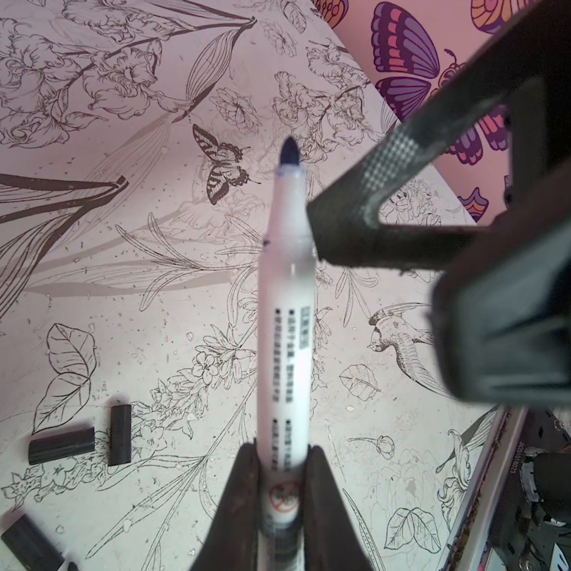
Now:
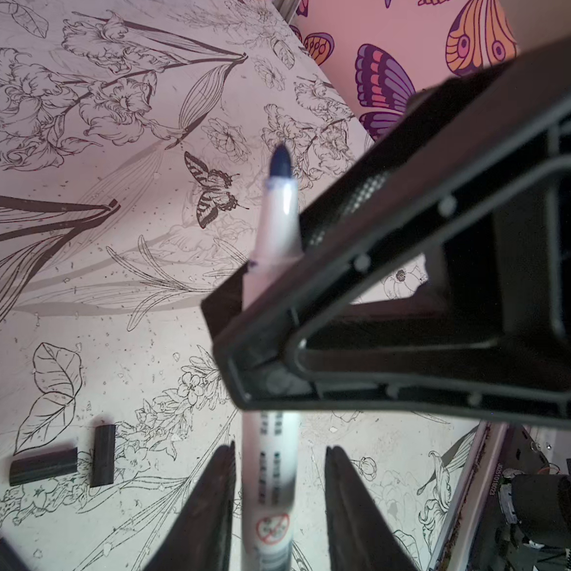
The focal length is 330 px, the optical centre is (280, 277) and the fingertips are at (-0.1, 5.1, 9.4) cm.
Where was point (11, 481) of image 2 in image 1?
[31, 460]
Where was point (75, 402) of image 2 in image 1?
[91, 382]
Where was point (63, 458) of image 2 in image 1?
[80, 437]
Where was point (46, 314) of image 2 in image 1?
[58, 295]
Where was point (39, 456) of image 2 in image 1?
[57, 436]
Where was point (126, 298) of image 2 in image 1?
[138, 277]
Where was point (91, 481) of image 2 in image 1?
[109, 460]
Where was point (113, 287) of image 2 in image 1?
[125, 266]
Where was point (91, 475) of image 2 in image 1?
[109, 453]
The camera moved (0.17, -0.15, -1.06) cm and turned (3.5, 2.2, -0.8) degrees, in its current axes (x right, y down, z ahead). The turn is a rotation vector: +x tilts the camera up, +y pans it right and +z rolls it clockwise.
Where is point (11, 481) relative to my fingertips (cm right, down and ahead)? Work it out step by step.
In image 1: (31, 460)
Lens distortion: small, but non-square pixels can throw off triangulation
Depth ≈ 19.2 cm
Right of the camera ≈ -15.6 cm
Down from the camera ≈ 11.2 cm
Offset = (right, down, depth) − fingertips = (-15.6, 11.2, 19.2) − (-0.1, 5.1, 9.4) = (-15.5, 6.1, 9.8) cm
Between the fingers? no
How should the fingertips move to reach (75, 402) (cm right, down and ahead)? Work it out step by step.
In image 1: (91, 382)
Lens distortion: small
Without the rotation = (91, 382) rotated by (-3.5, -2.2, 0.8) degrees = (68, 405)
Disparity in x = 68 − 75 = -7 px, too small to triangulate
Depth ≈ 23.0 cm
Right of the camera ≈ -14.2 cm
Down from the camera ≈ 8.2 cm
Offset = (right, down, depth) − fingertips = (-14.2, 8.2, 23.0) − (-0.1, 5.1, 9.4) = (-14.1, 3.1, 13.6) cm
Between the fingers? no
